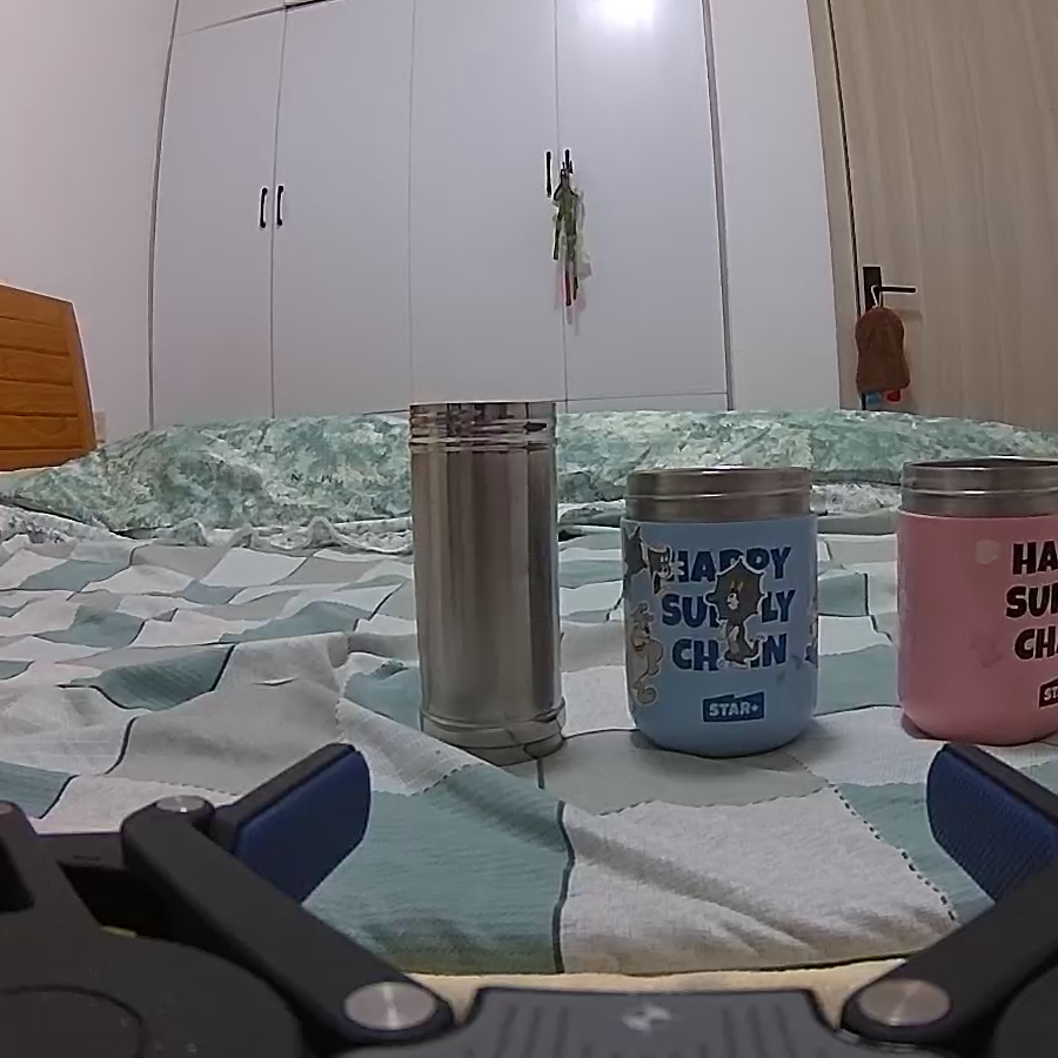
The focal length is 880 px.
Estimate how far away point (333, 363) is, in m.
2.29
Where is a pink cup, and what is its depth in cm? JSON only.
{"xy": [991, 598], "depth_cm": 31.5}
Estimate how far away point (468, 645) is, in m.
0.34
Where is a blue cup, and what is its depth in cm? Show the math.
Position in the image: (724, 613)
Edges: (624, 612), (817, 612)
Span in the image = 817 - 624 = 193 px
Real span ≈ 7.6 cm
Distance = focal length × real span / span in the image = 880 × 7.6 / 193 = 34.7 cm
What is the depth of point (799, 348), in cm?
229.3
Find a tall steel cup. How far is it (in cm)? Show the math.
Position in the image: (486, 577)
Edges: (414, 584), (557, 580)
Span in the image = √((557 - 414)² + (584 - 580)²) = 143 px
Real span ≈ 5.8 cm
Distance = focal length × real span / span in the image = 880 × 5.8 / 143 = 35.7 cm
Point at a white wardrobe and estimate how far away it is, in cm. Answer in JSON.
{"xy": [444, 139], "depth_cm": 223.8}
